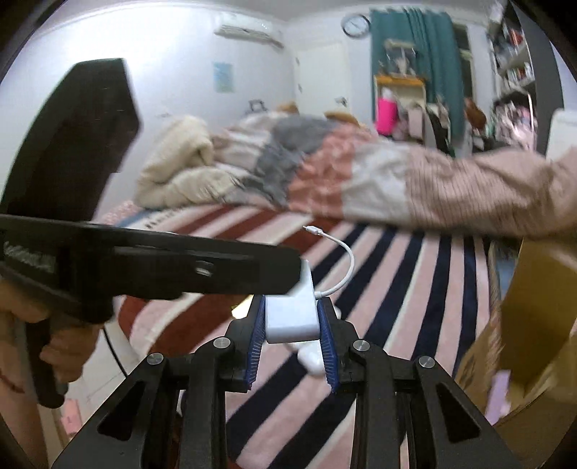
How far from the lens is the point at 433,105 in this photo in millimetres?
1748

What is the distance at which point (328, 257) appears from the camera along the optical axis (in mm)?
420

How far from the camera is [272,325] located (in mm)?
108

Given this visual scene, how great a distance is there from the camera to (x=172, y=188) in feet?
2.140

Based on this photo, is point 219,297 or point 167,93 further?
point 167,93

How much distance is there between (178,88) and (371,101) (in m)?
2.374

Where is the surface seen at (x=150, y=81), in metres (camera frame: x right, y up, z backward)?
(-1.326, 1.594, -1.398)

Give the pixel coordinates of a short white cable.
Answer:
(352, 262)

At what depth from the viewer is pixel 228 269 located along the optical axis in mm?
64

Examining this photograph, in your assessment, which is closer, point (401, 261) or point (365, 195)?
point (401, 261)

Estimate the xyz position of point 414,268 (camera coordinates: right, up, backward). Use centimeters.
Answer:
(24.0, -4.3, -36.9)

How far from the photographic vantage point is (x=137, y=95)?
1.374 m

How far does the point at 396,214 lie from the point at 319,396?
415mm

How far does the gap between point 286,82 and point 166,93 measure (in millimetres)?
1901

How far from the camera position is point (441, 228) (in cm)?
45.5

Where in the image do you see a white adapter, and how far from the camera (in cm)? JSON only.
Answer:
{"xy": [290, 318], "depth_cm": 11.0}

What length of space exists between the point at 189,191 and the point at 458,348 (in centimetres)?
77.5

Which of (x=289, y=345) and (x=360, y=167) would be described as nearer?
(x=289, y=345)

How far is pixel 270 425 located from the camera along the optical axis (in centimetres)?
17.6
